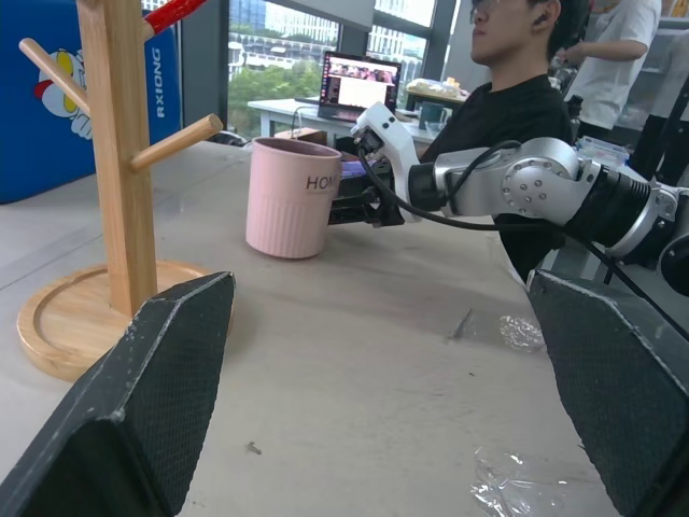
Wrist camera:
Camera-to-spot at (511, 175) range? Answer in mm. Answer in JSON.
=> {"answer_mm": 344}
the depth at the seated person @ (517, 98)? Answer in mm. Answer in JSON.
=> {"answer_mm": 876}
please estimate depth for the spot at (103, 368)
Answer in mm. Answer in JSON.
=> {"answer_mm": 62}
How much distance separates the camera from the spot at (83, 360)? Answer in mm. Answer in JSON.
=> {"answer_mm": 226}
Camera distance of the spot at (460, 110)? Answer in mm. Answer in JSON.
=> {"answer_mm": 978}
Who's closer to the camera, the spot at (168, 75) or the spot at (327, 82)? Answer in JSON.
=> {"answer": "spot at (168, 75)"}
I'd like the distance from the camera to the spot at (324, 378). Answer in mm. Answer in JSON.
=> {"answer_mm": 261}
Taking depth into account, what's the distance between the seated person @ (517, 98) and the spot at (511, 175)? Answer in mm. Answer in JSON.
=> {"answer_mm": 635}
